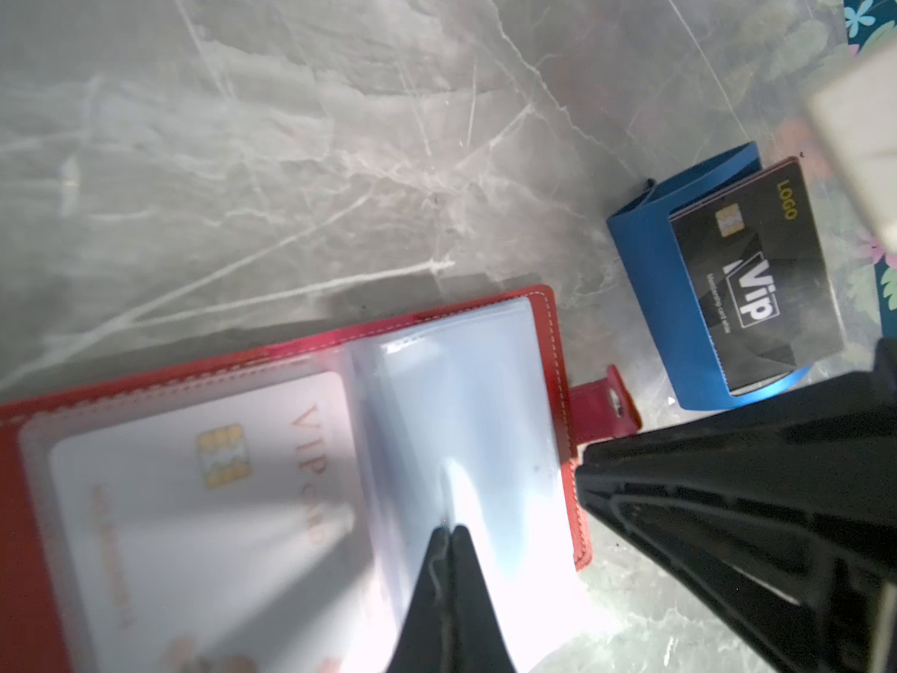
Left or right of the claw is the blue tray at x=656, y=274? Right.
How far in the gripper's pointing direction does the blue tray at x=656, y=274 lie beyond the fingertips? Approx. 10.0 centimetres.
